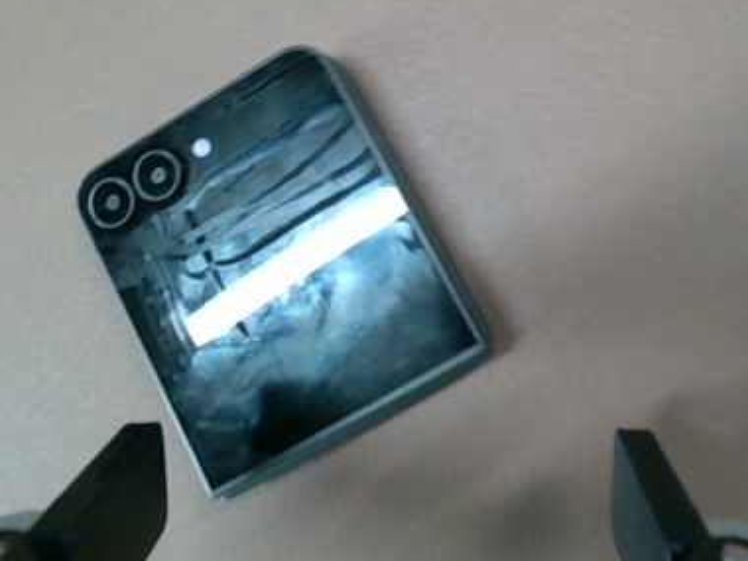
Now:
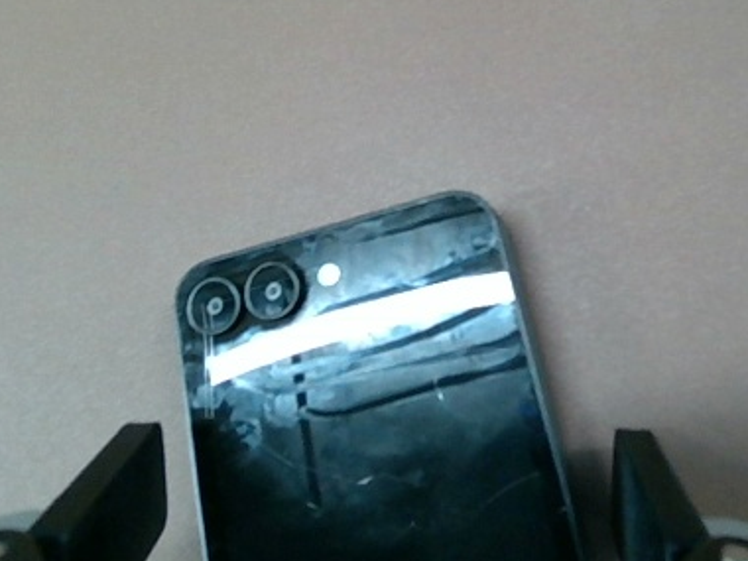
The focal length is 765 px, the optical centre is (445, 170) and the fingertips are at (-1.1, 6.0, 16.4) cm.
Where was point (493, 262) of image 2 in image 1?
[334, 98]
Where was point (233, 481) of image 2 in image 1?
[169, 336]
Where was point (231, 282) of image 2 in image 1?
[120, 178]
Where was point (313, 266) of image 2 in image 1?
[187, 144]
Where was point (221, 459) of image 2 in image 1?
[155, 323]
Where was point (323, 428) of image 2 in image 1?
[232, 273]
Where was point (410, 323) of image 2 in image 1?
[279, 168]
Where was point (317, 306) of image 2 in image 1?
[200, 176]
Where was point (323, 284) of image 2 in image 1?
[199, 156]
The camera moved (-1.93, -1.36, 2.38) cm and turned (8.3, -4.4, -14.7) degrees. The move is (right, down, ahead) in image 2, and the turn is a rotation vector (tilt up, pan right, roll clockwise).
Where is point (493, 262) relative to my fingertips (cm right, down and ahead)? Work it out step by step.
Same point in image 1: (334, 98)
Lens distortion: small
Without the rotation = (334, 98) rotated by (-8.3, 4.4, 14.7) degrees = (401, 190)
Parallax in x = 401 - 493 = -92 px
Pixels from centre = 401 - 445 = -44 px
Depth = (focal length · move right - pixels from centre · move ahead) / parallax = (765 · (-1.93) - (-44) · 2.38) / (-92) = (-1476.45 - (-104.72)) / (-92) = -1371.73 / (-92) = 14.9 cm
Right of the camera = (x - centre x) · depth / focal length = (493 - 445) · 14.9 / 765 = 0.9 cm
Down from the camera = (y - centre y) · depth / focal length = (262 - 170) · 14.9 / 765 = 1.8 cm
Offset = (right, down, depth) - fingertips = (0.9, 1.8, 14.9) - (-1.1, 6.0, 16.4) = (2.0, -4.2, -1.5) cm
Between the fingers? no
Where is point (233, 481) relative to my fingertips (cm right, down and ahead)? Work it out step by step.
Same point in image 1: (169, 336)
Lens distortion: small
Without the rotation = (169, 336) rotated by (-8.3, 4.4, 14.7) degrees = (178, 379)
Parallax in y = 379 - 481 = -102 px
Pixels from centre = 379 - 170 = 209 px
Depth = (focal length · move down - pixels from centre · move ahead) / parallax = (765 · (-1.36) - 209 · 2.38) / (-102) = (-1040.4 - 497.42) / (-102) = -1537.82 / (-102) = 15.1 cm
Right of the camera = (x - centre x) · depth / focal length = (233 - 445) · 15.1 / 765 = -4.2 cm
Down from the camera = (y - centre y) · depth / focal length = (481 - 170) · 15.1 / 765 = 6.1 cm
Offset = (right, down, depth) - fingertips = (-4.2, 6.1, 15.1) - (-1.1, 6.0, 16.4) = (-3.1, 0.1, -1.3) cm
Between the fingers? maybe
